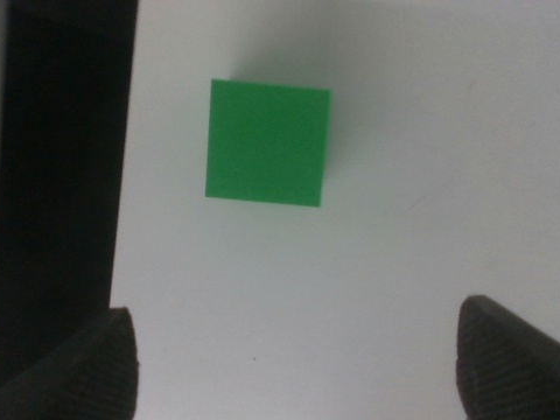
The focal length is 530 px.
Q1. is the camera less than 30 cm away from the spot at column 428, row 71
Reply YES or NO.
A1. YES

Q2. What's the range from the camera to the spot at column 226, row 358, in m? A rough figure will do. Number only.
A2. 0.28

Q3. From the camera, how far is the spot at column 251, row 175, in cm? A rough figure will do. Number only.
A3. 21

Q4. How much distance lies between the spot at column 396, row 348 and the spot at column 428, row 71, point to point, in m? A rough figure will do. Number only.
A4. 0.14

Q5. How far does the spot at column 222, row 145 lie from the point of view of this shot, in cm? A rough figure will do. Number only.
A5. 21

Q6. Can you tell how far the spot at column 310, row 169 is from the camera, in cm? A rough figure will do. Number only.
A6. 21

